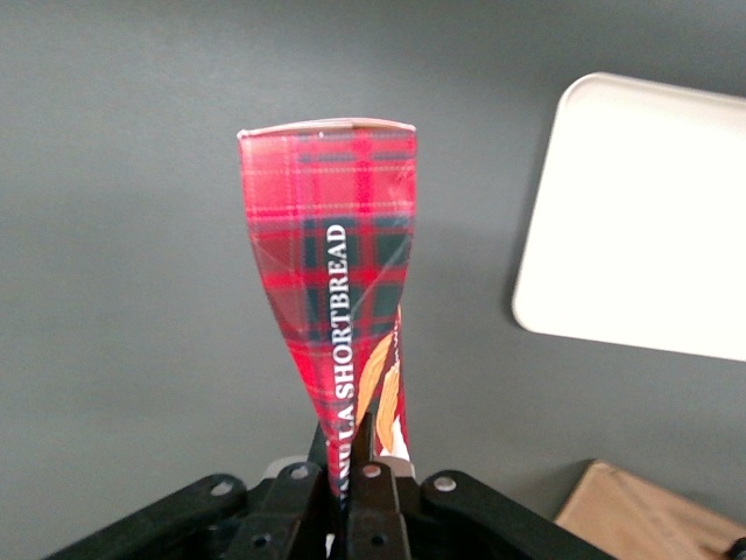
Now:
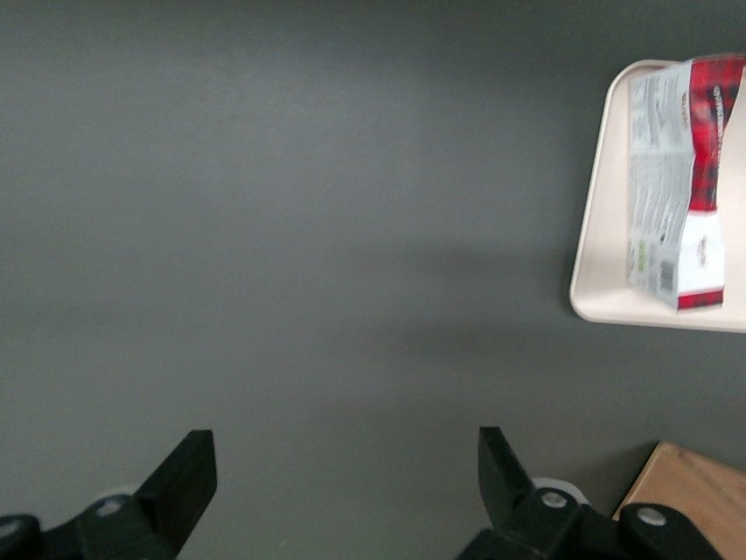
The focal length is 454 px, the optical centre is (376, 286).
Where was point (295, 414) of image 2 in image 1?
[219, 415]
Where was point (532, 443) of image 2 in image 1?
[468, 457]
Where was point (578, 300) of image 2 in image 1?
[520, 310]
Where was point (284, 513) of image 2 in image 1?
hidden
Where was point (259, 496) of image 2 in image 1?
hidden
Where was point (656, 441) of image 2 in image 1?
[593, 458]
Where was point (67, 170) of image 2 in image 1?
out of view
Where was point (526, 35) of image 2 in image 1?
[481, 35]
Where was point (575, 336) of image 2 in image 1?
[516, 347]
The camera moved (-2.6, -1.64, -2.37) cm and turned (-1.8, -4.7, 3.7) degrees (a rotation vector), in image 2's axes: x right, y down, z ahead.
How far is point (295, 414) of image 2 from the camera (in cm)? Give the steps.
Match in image 1: (219, 415)
Lens distortion: small
Without the rotation = (219, 415) rotated by (1.8, 4.7, -3.7) degrees = (269, 405)
Shift in x = 269 - 295 = -26 px
Pixels from centre = 269 - 376 = -107 px
Depth = (focal length * move right - pixels from centre * move ahead) / shift = (454 * (-2.6) - (-107) * (-2.37)) / (-26) = (-1180.4 - 253.59) / (-26) = -1433.99 / (-26) = 55.2 cm
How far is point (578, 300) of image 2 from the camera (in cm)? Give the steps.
Match in image 1: (520, 310)
Lens distortion: small
Without the rotation = (520, 310) rotated by (1.8, 4.7, -3.7) degrees = (563, 285)
Shift in x = 563 - 578 = -15 px
Pixels from centre = 563 - 376 = 187 px
Depth = (focal length * move right - pixels from centre * move ahead) / shift = (454 * (-2.6) - 187 * (-2.37)) / (-15) = (-1180.4 - (-443.19)) / (-15) = -737.21 / (-15) = 49.1 cm
